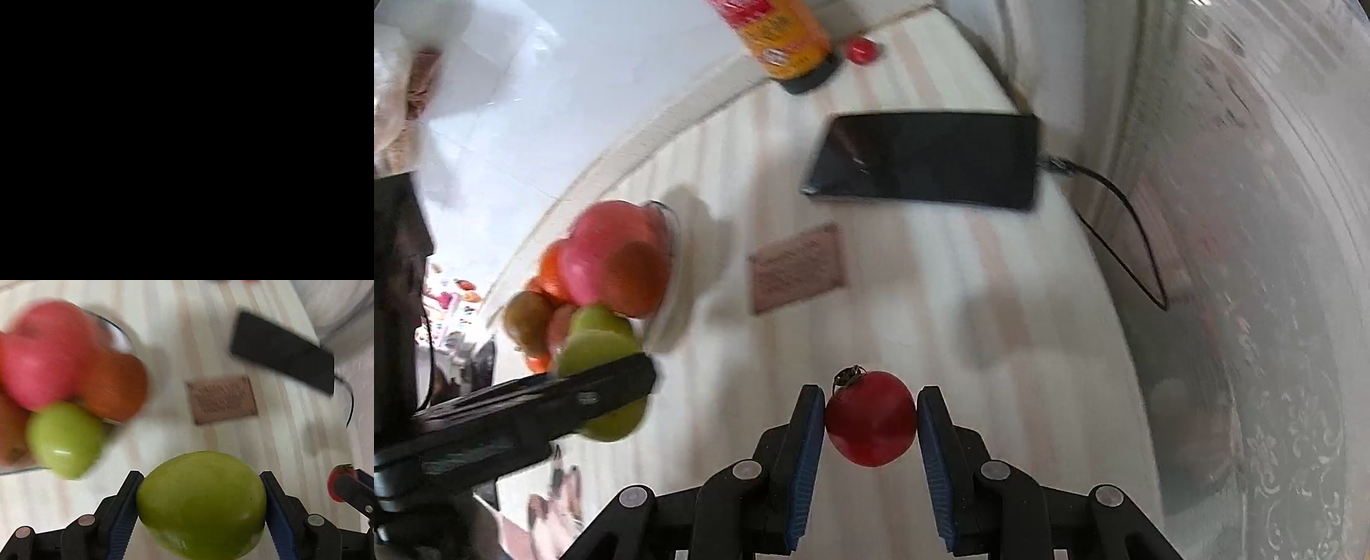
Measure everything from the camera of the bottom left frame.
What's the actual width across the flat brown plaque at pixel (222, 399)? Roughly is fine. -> approx. 5 centimetres
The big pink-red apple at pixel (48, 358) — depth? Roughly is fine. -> approx. 14 centimetres
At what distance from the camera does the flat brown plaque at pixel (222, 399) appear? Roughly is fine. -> approx. 25 centimetres
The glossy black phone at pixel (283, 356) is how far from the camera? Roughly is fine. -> approx. 27 centimetres
